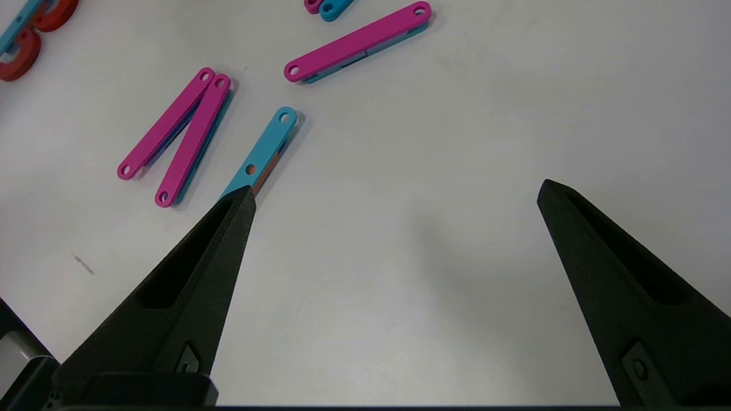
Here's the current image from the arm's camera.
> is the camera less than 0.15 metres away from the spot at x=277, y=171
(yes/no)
no
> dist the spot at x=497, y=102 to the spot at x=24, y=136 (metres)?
They're about 0.496 metres apart.
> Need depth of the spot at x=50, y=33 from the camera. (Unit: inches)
I'd estimate 17.8 inches.
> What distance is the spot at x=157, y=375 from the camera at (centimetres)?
About 6.3 centimetres from the camera.
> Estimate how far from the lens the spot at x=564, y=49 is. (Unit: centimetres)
It's 26.6 centimetres away.
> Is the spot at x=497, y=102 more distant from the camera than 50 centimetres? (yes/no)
no
